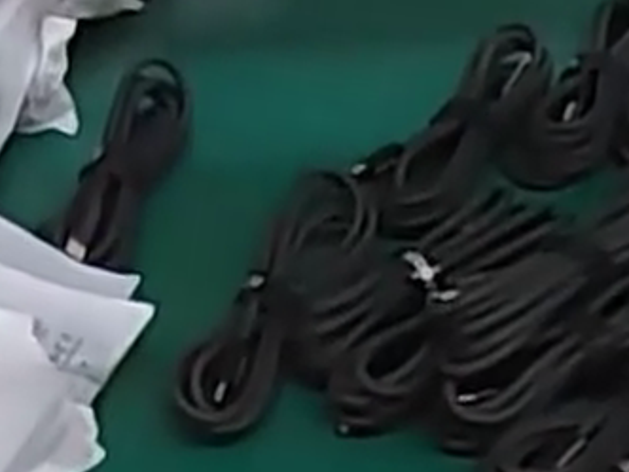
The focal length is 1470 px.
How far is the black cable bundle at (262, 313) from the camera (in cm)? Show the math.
Edge pixels: (351, 175), (194, 433)
True size ≈ 10.3 cm
Apparent size = √((351 − 194)² + (433 − 175)²) = 302 px
Distance from the camera = focal length × true size / apparent size = 1470 × 10.3 / 302 = 50.1 cm
